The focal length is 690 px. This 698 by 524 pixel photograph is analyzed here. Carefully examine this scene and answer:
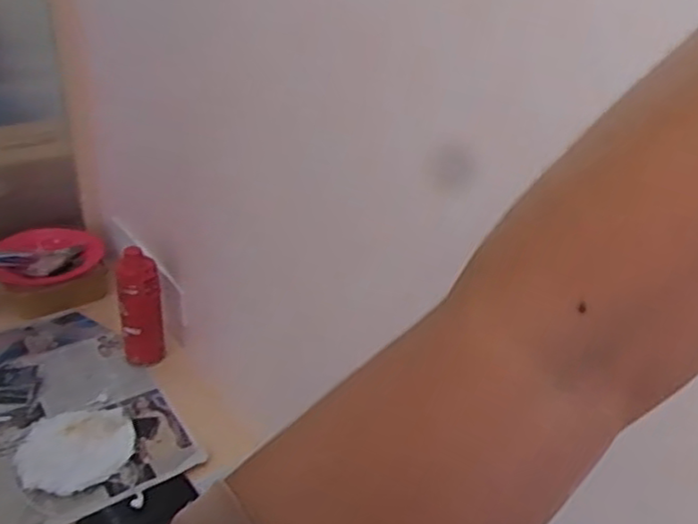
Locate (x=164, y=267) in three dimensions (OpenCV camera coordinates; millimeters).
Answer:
(-406, 13, 1543)

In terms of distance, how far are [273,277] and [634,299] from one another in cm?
130.7

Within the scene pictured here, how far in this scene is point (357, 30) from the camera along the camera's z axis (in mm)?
1330

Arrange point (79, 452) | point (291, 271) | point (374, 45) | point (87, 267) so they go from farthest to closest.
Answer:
point (87, 267), point (291, 271), point (374, 45), point (79, 452)

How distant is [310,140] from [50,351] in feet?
2.274

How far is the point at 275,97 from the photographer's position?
1.358 metres

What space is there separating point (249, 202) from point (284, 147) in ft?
0.444

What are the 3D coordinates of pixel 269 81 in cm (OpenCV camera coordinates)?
(-15.3, -34.8, 134.4)

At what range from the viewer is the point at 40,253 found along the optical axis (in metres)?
1.672

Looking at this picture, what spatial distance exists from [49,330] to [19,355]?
10.2 cm

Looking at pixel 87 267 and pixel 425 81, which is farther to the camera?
pixel 87 267

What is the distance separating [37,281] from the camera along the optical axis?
156.2 cm

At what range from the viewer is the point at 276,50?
1319 mm

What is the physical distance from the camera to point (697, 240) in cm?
17.4

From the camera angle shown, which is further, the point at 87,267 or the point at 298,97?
the point at 87,267

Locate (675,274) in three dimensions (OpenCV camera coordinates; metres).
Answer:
(0.084, 0.003, 0.177)

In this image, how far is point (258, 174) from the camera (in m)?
1.419

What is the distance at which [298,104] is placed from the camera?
137.3 cm

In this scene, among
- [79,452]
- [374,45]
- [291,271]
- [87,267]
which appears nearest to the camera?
[79,452]

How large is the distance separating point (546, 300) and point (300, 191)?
51.14 inches

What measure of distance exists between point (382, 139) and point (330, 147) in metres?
0.110

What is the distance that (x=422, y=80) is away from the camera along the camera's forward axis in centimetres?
141.3

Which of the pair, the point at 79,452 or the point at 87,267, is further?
the point at 87,267
